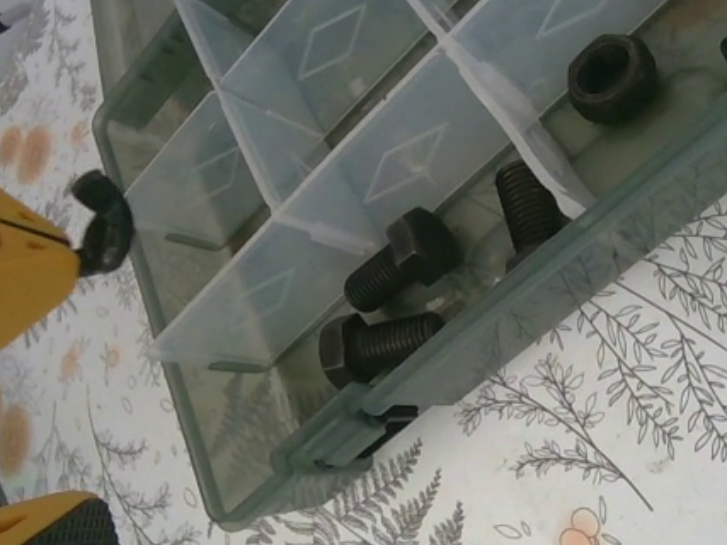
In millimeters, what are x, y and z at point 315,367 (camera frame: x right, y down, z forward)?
(-18, 37, 263)

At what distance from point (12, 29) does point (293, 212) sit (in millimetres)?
494

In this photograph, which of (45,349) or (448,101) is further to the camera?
(45,349)

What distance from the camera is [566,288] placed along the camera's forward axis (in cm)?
17.6

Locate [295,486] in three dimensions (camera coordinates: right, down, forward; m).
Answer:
(-0.021, 0.066, 0.209)

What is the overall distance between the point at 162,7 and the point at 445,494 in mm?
312

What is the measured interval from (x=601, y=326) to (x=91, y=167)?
32.4 centimetres

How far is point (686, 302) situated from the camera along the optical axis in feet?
0.591

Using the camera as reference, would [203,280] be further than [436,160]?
Yes

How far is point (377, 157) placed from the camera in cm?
20.4

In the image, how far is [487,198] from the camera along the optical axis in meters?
0.228

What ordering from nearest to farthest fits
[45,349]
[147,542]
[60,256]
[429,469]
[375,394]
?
[375,394] < [60,256] < [429,469] < [147,542] < [45,349]

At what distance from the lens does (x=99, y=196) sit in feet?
0.687

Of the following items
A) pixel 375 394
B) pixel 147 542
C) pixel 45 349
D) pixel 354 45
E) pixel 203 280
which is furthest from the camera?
pixel 45 349

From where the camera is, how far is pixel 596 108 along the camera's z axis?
191 millimetres

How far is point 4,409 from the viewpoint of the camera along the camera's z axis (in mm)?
421

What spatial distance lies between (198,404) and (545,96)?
0.156 meters

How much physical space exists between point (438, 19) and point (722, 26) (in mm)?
84

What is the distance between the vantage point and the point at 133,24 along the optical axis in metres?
0.400

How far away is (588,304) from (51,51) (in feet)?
1.383

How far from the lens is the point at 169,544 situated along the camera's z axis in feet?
0.991

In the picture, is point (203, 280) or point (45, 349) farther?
point (45, 349)

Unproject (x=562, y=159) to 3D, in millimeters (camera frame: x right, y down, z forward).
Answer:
(61, -34, 199)
